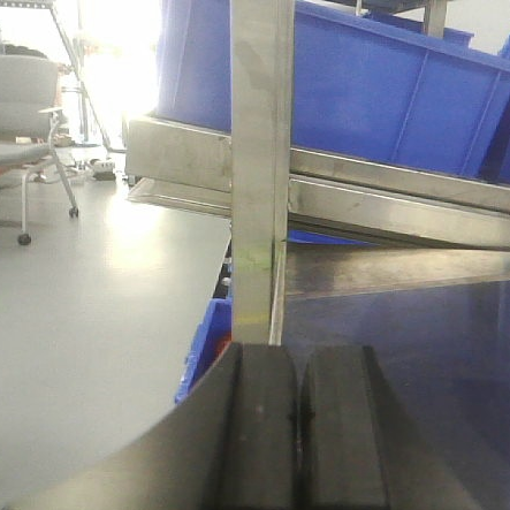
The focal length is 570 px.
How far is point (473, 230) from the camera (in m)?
0.66
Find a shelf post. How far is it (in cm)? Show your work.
Location: (263, 161)
Endpoints: (231, 172), (289, 172)
Apparent span = 289 - 231 = 58 px
True span: about 6.0 cm
Distance from the camera = focal length * true span / apparent span = 570 * 6.0 / 58 = 59.0 cm
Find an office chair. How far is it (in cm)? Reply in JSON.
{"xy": [9, 115], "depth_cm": 260.6}
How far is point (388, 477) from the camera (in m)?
0.08
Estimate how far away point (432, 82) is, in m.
0.70
